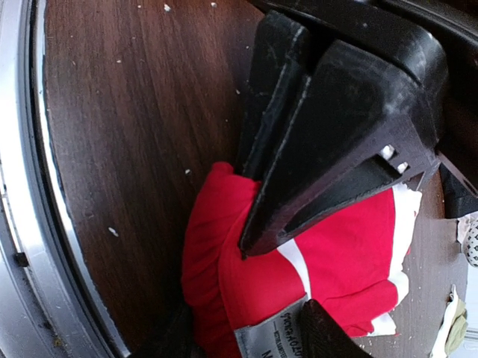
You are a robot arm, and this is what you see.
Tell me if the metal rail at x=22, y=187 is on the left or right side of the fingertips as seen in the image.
left
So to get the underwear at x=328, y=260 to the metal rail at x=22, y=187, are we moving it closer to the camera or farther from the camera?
closer
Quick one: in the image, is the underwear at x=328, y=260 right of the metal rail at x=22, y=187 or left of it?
right
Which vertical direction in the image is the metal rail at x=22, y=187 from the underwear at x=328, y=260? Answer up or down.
up
